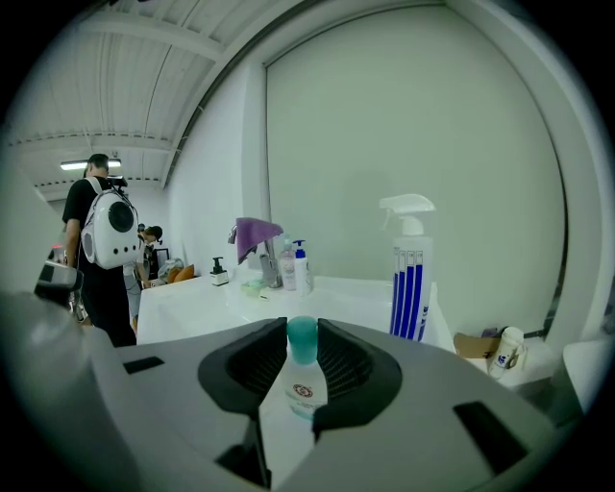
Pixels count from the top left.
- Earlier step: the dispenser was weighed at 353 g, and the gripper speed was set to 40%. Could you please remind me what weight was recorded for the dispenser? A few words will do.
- It was 353 g
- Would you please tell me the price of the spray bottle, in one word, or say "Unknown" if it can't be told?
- Unknown
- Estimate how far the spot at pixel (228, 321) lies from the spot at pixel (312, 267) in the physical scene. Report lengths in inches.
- 18.0 in
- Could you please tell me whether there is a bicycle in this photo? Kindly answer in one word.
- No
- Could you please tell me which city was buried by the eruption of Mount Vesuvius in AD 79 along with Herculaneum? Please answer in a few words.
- The city of Pompeii
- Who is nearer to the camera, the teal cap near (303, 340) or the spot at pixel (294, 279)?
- The teal cap near (303, 340)
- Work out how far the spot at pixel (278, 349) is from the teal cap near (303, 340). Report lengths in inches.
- 0.8 in
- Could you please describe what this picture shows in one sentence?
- A gripper's dark jaws are around a small capped bottle in front of a white sink with a faucet, a purple cloth, and several bottles, while a person wearing a white backpack stands in the background on the left.
